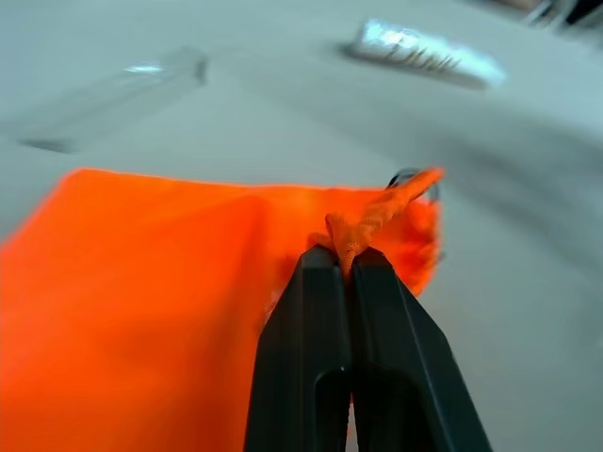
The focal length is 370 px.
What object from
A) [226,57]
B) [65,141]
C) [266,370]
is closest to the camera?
[266,370]

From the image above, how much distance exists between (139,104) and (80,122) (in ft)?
0.13

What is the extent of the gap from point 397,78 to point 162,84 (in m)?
0.21

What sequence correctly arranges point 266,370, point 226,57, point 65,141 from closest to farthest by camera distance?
point 266,370, point 65,141, point 226,57

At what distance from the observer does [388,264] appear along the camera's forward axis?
7.5 centimetres

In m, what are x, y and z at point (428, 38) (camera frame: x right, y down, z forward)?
(0.127, -0.191, 0.369)

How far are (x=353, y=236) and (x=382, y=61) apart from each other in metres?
0.34

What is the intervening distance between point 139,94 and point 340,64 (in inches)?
7.21

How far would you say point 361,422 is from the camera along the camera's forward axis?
2.50 inches

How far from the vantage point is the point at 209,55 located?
0.32 meters

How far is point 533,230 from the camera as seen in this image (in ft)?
0.73

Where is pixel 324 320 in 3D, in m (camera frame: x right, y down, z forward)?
(0.004, 0.016, 0.063)

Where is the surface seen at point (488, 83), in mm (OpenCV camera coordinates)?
(188, -147, 370)

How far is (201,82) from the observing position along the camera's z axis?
290 millimetres

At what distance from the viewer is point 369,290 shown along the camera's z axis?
6.9 centimetres

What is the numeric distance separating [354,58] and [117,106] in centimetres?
22.5

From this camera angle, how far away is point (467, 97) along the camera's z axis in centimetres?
34.2

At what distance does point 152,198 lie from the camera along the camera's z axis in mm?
173

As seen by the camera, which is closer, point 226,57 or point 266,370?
point 266,370

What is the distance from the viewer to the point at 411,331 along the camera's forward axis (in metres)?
0.06

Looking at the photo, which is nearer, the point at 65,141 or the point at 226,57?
the point at 65,141

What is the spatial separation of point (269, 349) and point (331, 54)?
1.174 feet
